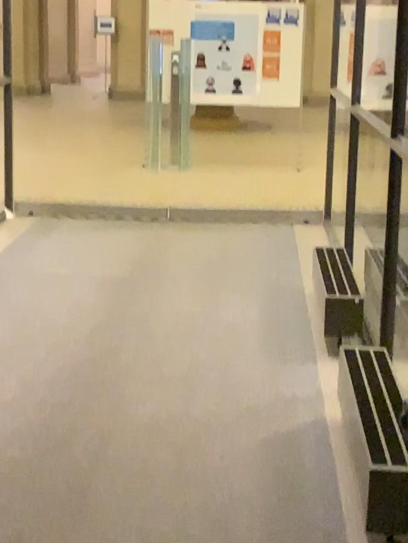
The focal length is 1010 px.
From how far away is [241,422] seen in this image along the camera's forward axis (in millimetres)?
4216

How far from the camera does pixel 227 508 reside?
3.50 m

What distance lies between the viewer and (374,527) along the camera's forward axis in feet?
10.6

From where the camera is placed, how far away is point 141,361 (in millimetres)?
4852

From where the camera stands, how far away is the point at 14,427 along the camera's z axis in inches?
161

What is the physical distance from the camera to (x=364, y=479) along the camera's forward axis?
3328 mm
